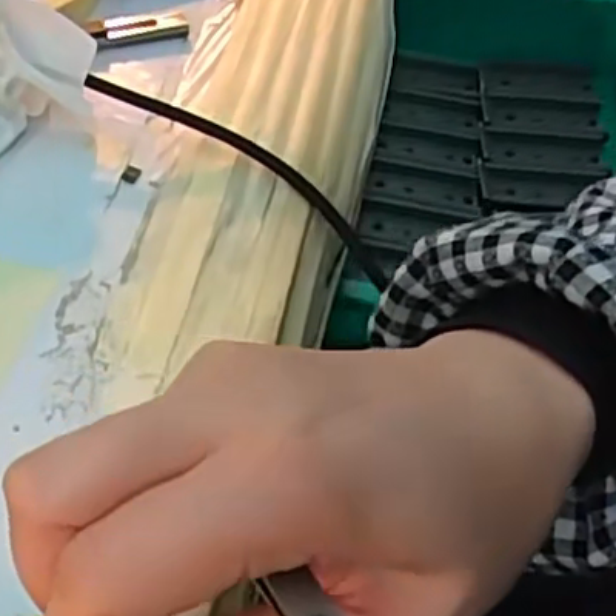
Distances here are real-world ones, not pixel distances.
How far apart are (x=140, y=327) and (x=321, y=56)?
16.0 centimetres

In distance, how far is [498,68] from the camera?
79.8 cm

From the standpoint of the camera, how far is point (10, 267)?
0.308 meters

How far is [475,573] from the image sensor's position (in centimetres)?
19.0

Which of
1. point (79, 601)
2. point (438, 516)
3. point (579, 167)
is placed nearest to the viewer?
point (79, 601)

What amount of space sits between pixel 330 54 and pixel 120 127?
0.100 m

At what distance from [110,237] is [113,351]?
0.050 metres

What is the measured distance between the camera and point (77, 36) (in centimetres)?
34.1

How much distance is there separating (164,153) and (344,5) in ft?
0.423

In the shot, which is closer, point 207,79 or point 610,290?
point 610,290

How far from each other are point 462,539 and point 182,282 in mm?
154

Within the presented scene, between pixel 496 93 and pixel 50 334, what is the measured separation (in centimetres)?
57.5

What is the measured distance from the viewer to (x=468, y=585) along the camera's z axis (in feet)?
0.621

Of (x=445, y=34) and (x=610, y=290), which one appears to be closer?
(x=610, y=290)

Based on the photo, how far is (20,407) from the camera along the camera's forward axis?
274 millimetres

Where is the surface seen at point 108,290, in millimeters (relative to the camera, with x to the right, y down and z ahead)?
(-67, -6, 307)

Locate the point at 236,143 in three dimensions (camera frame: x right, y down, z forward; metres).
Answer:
(-0.027, -0.062, 0.345)

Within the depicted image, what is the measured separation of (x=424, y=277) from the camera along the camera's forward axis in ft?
0.858

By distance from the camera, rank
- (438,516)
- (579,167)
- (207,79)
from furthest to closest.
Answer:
(579,167)
(207,79)
(438,516)

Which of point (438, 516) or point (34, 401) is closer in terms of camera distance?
point (438, 516)

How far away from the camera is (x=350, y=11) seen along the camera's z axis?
42.5 cm

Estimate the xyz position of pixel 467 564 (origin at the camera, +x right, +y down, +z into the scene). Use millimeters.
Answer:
(31, 51, 188)

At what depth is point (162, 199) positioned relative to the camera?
336 millimetres
